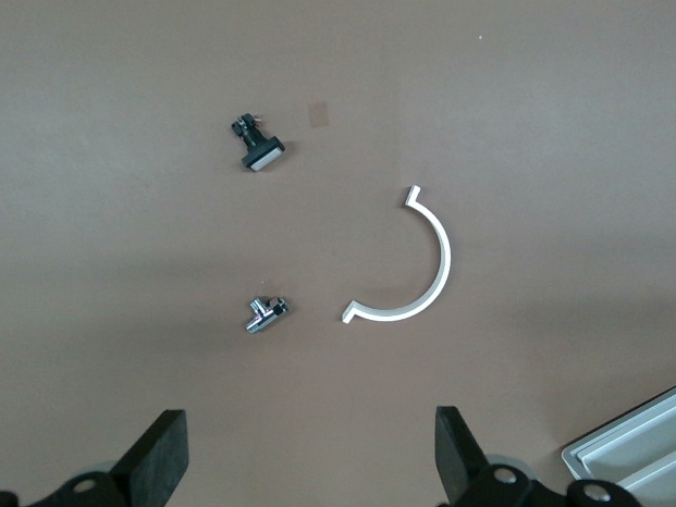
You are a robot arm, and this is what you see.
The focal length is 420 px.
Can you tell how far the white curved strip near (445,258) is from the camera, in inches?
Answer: about 20.9 inches
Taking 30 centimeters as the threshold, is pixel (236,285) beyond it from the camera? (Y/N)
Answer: Y
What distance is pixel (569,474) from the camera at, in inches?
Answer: about 23.2 inches
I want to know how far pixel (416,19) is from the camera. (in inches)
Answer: about 19.7 inches
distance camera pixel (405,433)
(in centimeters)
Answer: about 58.2 centimeters
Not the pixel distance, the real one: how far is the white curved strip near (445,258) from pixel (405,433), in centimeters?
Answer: about 25.4 centimeters
